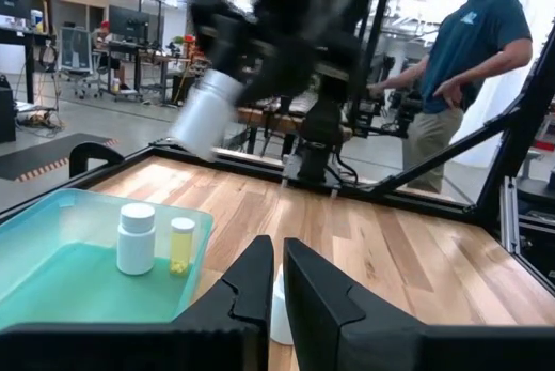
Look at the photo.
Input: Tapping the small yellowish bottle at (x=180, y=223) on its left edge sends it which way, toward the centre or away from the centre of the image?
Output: toward the centre
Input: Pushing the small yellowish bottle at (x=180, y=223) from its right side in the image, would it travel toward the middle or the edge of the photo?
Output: the edge
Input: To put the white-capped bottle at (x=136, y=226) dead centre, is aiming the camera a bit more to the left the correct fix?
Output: yes
